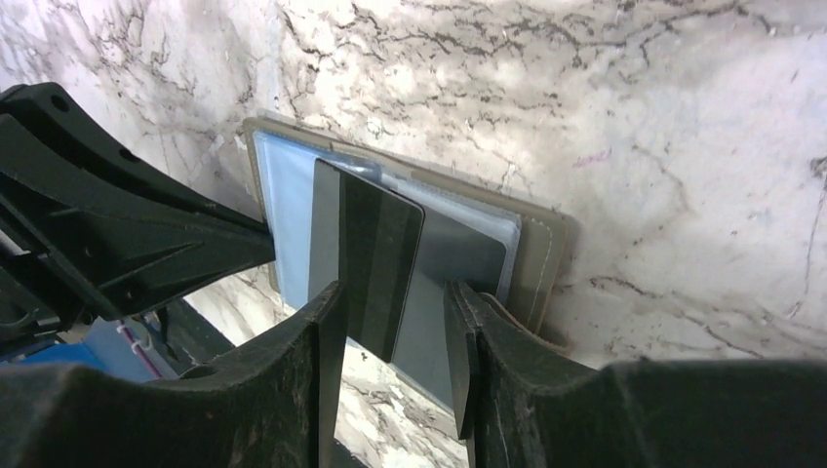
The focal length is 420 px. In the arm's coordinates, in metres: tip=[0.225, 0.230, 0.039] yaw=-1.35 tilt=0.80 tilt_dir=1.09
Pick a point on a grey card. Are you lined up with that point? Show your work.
Grey card: at (366, 258)
Where the gripper would land if lowered vertically: (429, 269)
Offset right in the picture ≈ -0.033 m
Offset up in the picture ≈ -0.004 m
Picture right, in the arm's axes = (cos(yaw), sin(yaw)) = (cos(-1.35), sin(-1.35)) = (0.219, -0.976)
Picture up, in the arm's axes = (-sin(yaw), cos(yaw)) = (0.976, 0.219)
Move = offset right × picture right + offset up × picture up = -0.033 × (0.219, -0.976) + (-0.004) × (0.976, 0.219) = (-0.011, 0.031) m
Goal = tip + move = (0.225, 0.230) + (-0.011, 0.031) = (0.214, 0.261) m
Distance to move = √((-0.011)² + 0.031²) = 0.033 m
Lined up (within 0.02 m)? 0.033 ≥ 0.02, so no
